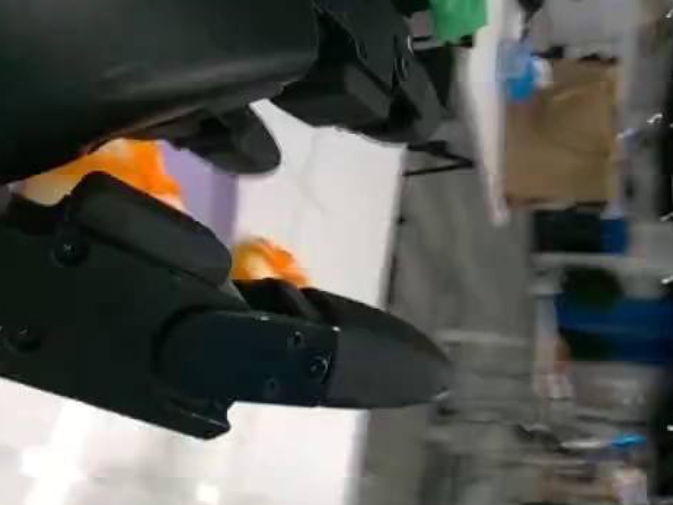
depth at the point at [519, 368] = 4.00 m.
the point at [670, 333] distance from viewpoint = 4.85 m.
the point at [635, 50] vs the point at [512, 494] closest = The point at [512, 494].
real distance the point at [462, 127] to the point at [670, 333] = 4.65 m.
